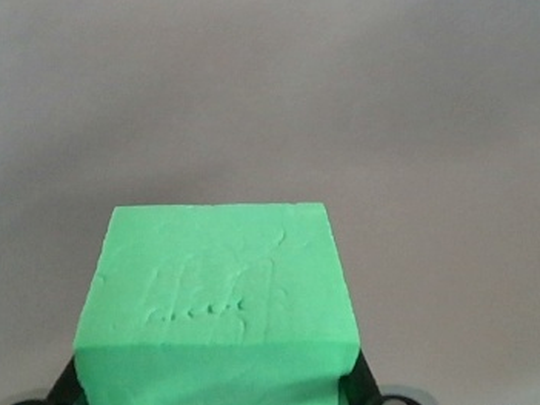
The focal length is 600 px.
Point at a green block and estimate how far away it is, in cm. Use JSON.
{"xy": [217, 339], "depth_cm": 12.2}
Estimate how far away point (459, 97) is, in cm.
30.8
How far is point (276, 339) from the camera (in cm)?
12.2
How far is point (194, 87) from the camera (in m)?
0.298
